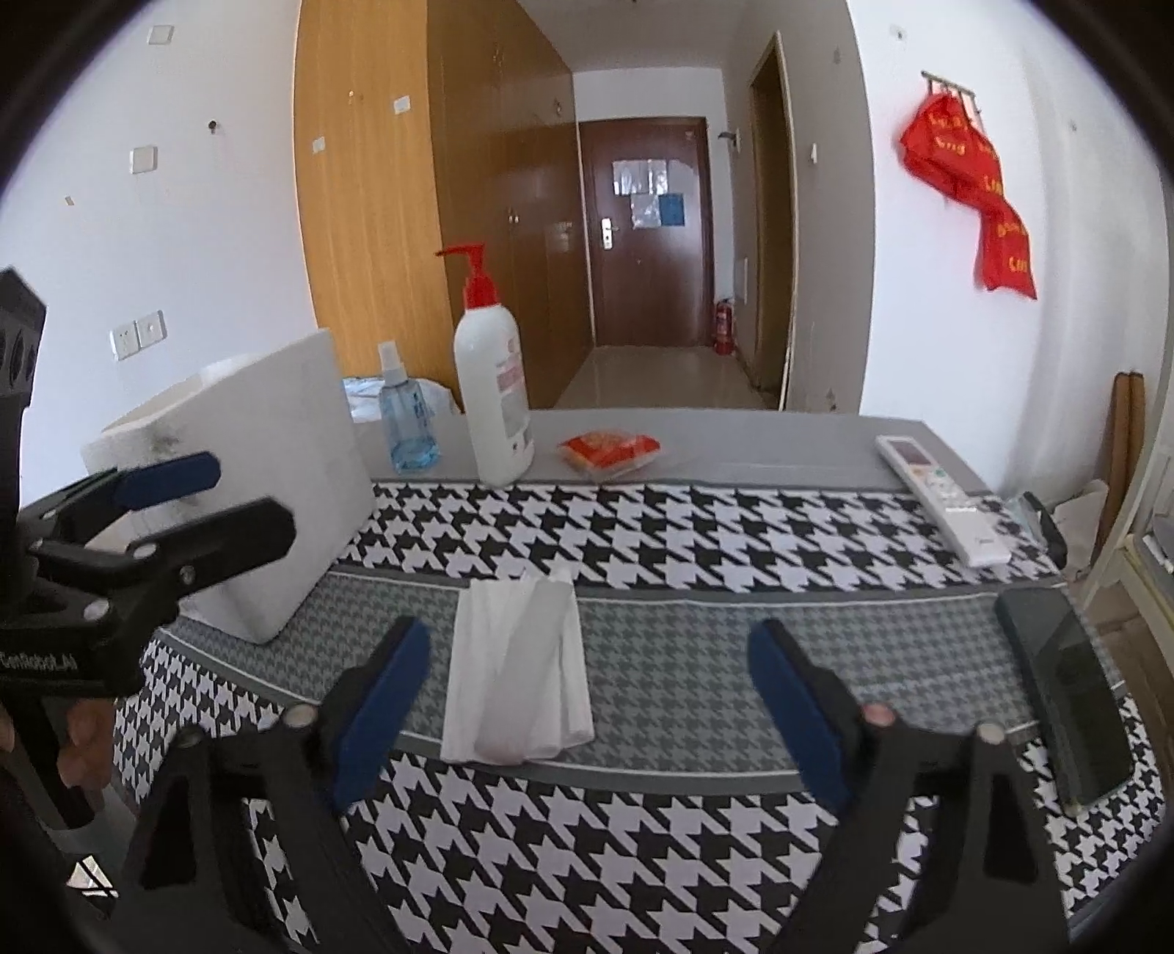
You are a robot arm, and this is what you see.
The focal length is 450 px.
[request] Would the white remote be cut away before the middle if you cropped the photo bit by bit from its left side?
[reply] no
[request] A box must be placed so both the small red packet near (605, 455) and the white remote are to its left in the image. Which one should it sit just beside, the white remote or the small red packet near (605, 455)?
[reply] the white remote
